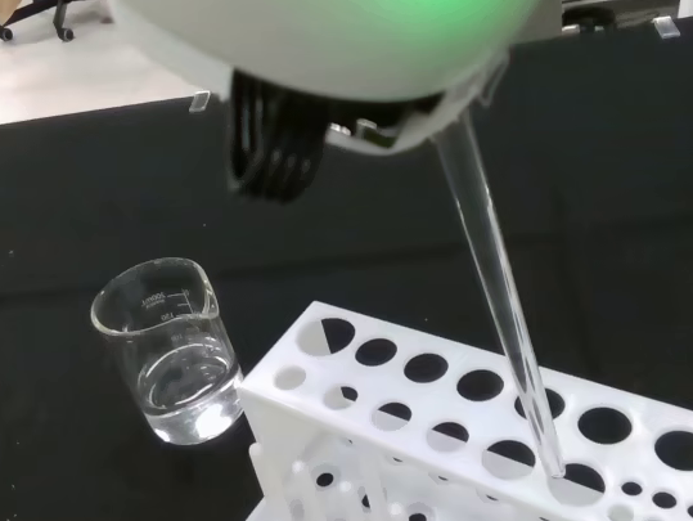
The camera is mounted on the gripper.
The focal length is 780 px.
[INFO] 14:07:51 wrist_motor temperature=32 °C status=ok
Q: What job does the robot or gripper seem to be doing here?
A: It seems to be placing a clear glass tube or rod into a hole in the rack, or taking it out.
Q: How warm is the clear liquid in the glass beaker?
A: Can't tell from the photo.
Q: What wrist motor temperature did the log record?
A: 32 °C
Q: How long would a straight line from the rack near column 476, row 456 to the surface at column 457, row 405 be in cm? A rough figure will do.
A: My estimate is 3 cm.
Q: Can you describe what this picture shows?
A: A white device holds a thin, clear tube or rod over a white rack full of round holes, next to a glass beaker of clear liquid on a black-covered table.
